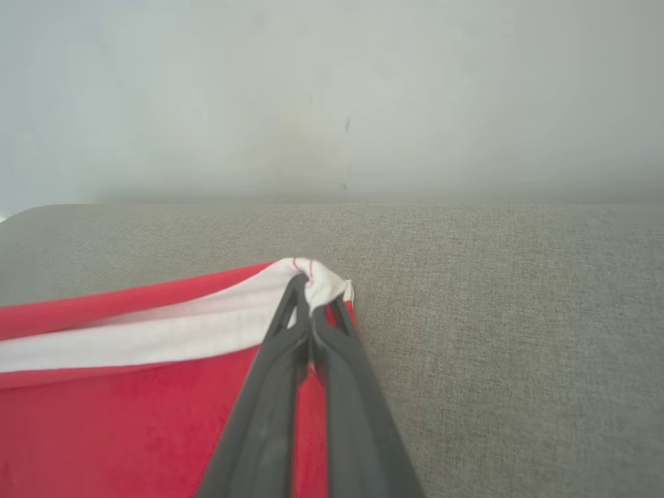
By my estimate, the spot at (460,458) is 15.0 centimeters from the camera.
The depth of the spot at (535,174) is 34.5 centimeters.
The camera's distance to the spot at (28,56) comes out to 43.6 centimeters.
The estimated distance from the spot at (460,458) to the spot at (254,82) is 37.7 centimeters.
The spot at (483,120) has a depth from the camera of 32.4 centimeters.
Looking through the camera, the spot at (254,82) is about 36.9 centimeters away.
